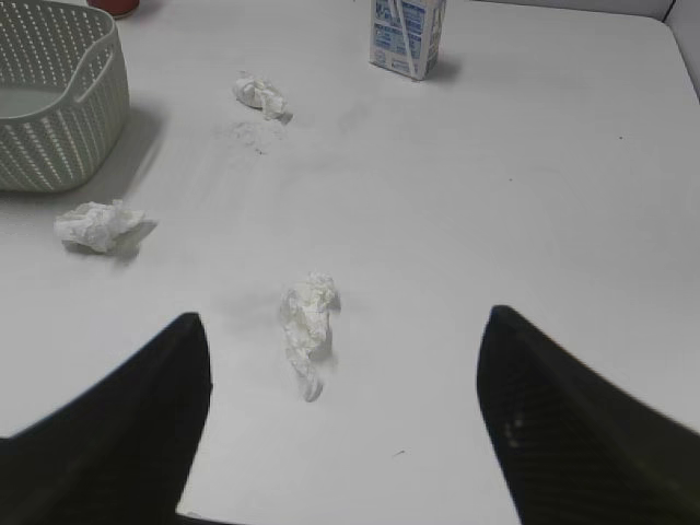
How far are the fingers' ends from the basket at (x=93, y=137)?
[1] 14.4 inches [2] 20.3 inches [3] 7.3 inches [4] 10.2 inches
[1]

How far does the hand need to go straight ahead to be even with the blue-and-white milk carton at (x=405, y=36)?
[1] 33.8 inches [2] 17.3 inches
[2]

Estimate the left/right move needed to align the gripper with the blue-and-white milk carton at (x=405, y=36).
[1] left: 2.5 inches [2] right: 2.5 inches
[2]

Where does the blue-and-white milk carton at (x=405, y=36) lie vertically with respect to the gripper's line of approach, according to the wrist camera?
[1] down: 1.6 inches [2] up: 1.6 inches
[2]

